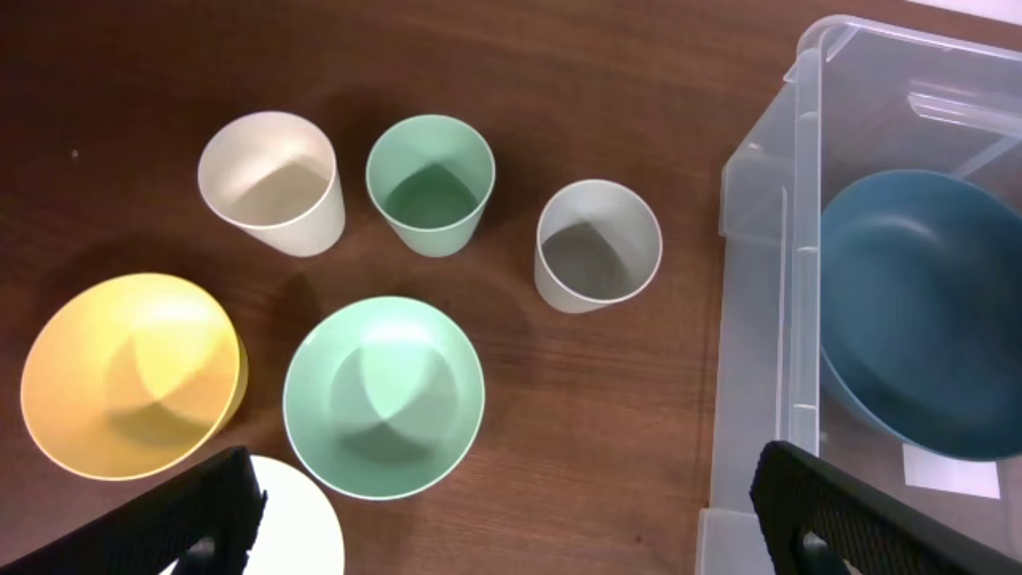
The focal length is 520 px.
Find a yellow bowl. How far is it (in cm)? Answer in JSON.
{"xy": [136, 364], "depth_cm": 34.5}
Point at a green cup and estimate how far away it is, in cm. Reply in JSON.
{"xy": [385, 392], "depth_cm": 35.7}
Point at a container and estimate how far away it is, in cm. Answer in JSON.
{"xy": [899, 98], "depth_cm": 34.0}
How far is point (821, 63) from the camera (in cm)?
32.0
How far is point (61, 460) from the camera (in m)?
0.288
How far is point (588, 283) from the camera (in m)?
0.387
